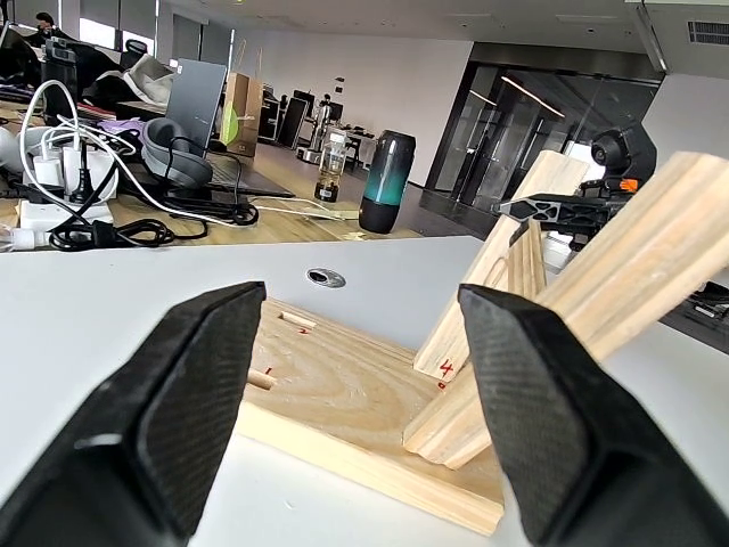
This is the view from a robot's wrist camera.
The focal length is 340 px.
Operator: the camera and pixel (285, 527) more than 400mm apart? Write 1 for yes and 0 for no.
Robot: 0
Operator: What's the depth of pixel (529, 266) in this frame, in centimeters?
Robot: roughly 22.5cm
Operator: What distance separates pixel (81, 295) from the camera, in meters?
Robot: roughly 0.318m
